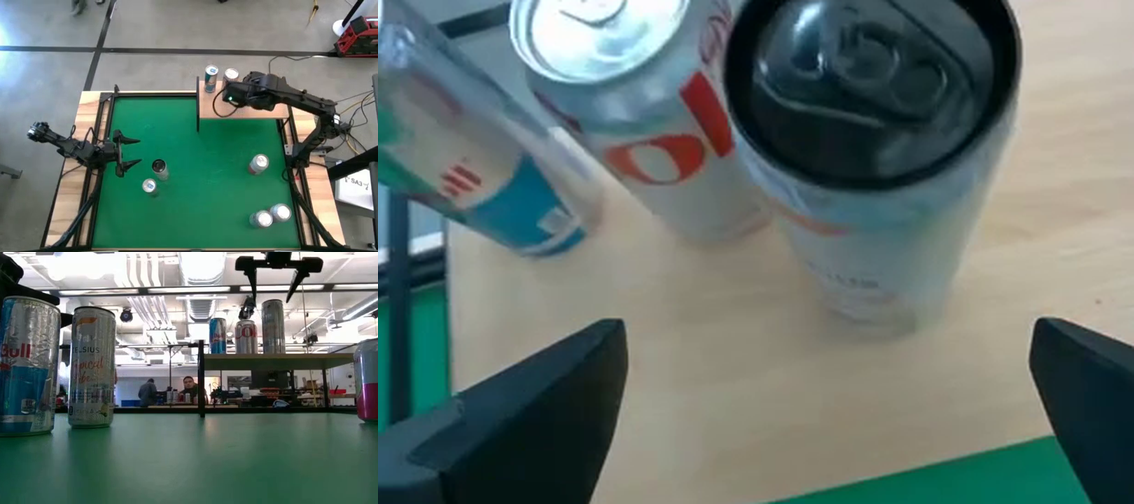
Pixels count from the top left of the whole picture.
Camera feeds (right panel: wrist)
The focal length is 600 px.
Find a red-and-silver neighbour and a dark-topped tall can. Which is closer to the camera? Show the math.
Red-and-silver neighbour: at (635, 75), depth ≈ 15.8 cm
Dark-topped tall can: at (873, 126), depth ≈ 11.2 cm
Comparison: 11.2 < 15.8
Closer: dark-topped tall can
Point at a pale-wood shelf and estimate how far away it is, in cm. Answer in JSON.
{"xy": [1121, 180], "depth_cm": 24.9}
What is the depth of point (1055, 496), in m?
0.351
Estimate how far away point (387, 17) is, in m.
0.165
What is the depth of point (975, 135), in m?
0.113
